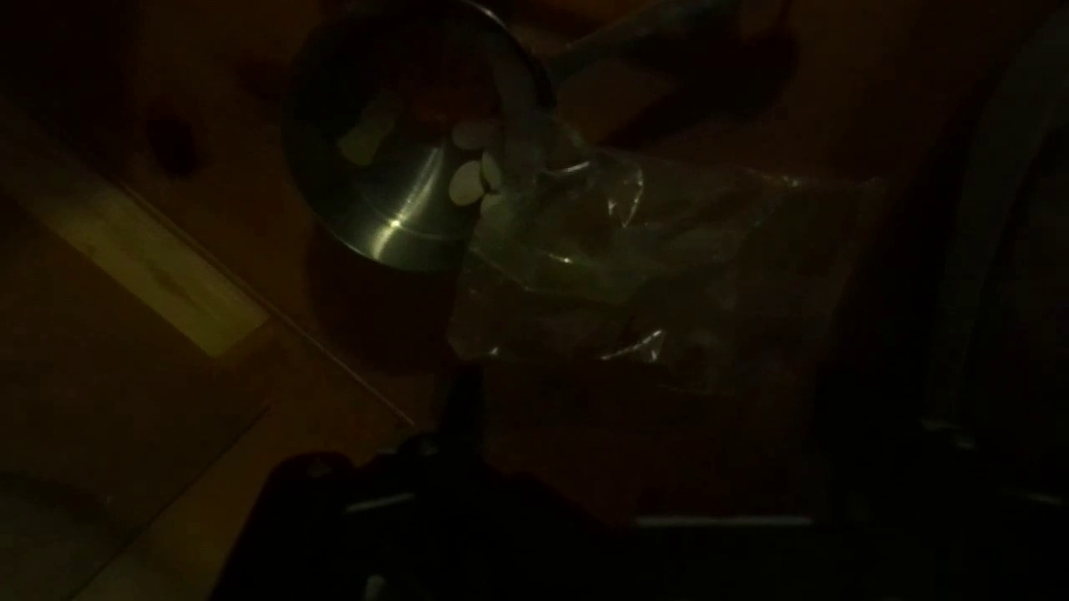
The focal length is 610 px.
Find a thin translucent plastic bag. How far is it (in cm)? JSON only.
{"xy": [666, 264], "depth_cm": 20.7}
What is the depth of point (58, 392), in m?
0.19
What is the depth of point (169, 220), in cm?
26.5
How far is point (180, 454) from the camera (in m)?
0.20
